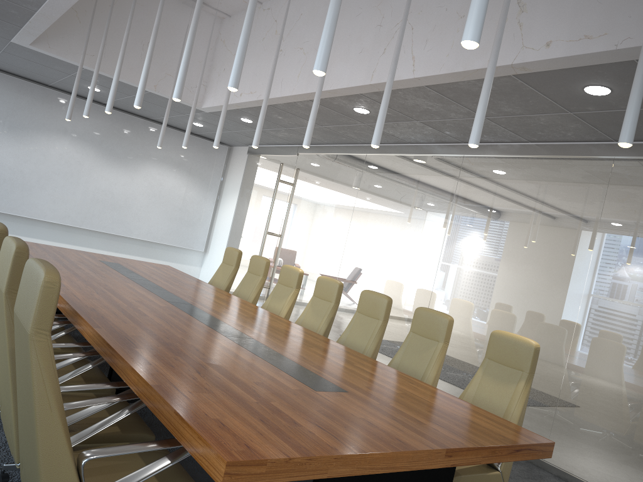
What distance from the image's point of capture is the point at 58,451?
2.24 m

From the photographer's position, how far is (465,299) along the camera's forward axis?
6.98m

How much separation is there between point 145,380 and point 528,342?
9.71 ft

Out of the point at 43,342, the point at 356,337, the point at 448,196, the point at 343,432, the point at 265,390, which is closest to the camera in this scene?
the point at 43,342

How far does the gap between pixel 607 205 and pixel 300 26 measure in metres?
4.25

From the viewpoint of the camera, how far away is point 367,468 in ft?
8.16

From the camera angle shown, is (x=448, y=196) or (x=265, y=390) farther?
(x=448, y=196)

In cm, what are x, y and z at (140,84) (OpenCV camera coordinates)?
(-173, -150, 532)

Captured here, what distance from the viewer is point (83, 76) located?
352 inches

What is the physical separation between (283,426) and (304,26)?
5749 millimetres

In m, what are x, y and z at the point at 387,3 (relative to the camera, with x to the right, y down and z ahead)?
(0.69, -2.48, 5.81)

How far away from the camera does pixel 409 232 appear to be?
7.95m

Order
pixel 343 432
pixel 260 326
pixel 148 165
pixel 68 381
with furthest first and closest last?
pixel 148 165 > pixel 260 326 > pixel 68 381 > pixel 343 432

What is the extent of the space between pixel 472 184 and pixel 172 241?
24.1 feet

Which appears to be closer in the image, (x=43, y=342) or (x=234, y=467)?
(x=234, y=467)

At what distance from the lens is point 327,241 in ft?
30.9

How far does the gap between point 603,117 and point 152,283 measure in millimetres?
4908

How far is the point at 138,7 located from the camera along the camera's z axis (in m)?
8.38

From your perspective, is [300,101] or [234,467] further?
[300,101]

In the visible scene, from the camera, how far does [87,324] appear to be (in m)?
3.68

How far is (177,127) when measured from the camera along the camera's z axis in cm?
1206

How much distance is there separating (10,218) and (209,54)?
16.6ft

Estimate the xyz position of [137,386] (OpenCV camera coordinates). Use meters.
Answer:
(-0.94, 0.74, 2.83)
